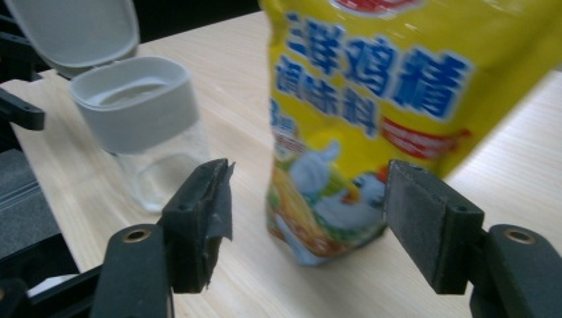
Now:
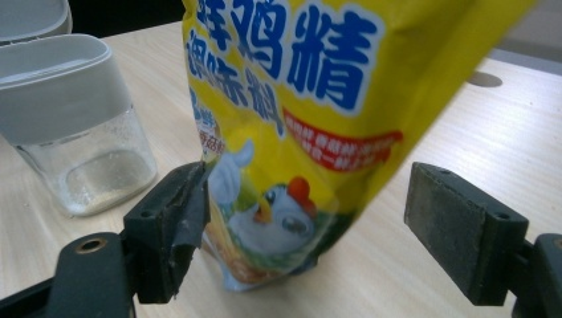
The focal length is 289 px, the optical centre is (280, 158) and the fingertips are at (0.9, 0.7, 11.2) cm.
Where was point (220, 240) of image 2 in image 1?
[302, 222]
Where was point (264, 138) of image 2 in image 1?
[350, 138]
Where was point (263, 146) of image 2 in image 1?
[349, 144]
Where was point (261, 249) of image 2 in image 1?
[344, 225]
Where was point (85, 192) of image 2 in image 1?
[157, 193]
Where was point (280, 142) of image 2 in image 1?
[369, 140]
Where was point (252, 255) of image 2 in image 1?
[334, 231]
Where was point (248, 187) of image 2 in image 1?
[336, 177]
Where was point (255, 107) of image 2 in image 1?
[344, 115]
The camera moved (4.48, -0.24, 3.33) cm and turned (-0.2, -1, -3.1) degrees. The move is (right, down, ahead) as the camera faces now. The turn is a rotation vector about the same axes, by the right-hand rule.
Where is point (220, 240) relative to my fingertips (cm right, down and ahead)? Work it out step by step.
Match in image 1: (302, 222)
Lens distortion: small
Without the rotation = (302, 222) rotated by (0.2, 1, 3.1) degrees = (304, 222)
Shift in x = 304 - 220 = 84 px
Pixels from centre = 304 - 280 = 24 px
Depth = (focal length × move right - pixels from centre × move ahead) / shift = (289 × 4.48 - 24 × 3.33) / 84 = (1294.72 - 79.92) / 84 = 1214.8 / 84 = 14.5 cm
Right of the camera = (x - centre x) × depth / focal length = (220 - 280) × 14.5 / 289 = -3.0 cm
Down from the camera = (y - centre y) × depth / focal length = (240 - 158) × 14.5 / 289 = 4.1 cm
From the fingertips = (right, down, depth) - fingertips = (-3.0, 4.1, 14.5) - (0.9, 0.7, 11.2) = (-3.9, 3.4, 3.3) cm
Between the fingers? no
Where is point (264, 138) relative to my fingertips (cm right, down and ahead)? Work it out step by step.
Match in image 1: (350, 138)
Lens distortion: small
Without the rotation = (350, 138) rotated by (0.2, 1, 3.1) degrees = (356, 141)
Shift in x = 356 - 264 = 92 px
Pixels from centre = 356 - 280 = 76 px
Depth = (focal length × move right - pixels from centre × move ahead) / shift = (289 × 4.48 - 76 × 3.33) / 92 = (1294.72 - 253.08) / 92 = 1041.64 / 92 = 11.3 cm
Right of the camera = (x - centre x) × depth / focal length = (264 - 280) × 11.3 / 289 = -0.6 cm
Down from the camera = (y - centre y) × depth / focal length = (138 - 158) × 11.3 / 289 = -0.8 cm
From the fingertips = (right, down, depth) - fingertips = (-0.6, -0.8, 11.3) - (0.9, 0.7, 11.2) = (-1.5, -1.5, 0.1) cm
Between the fingers? maybe
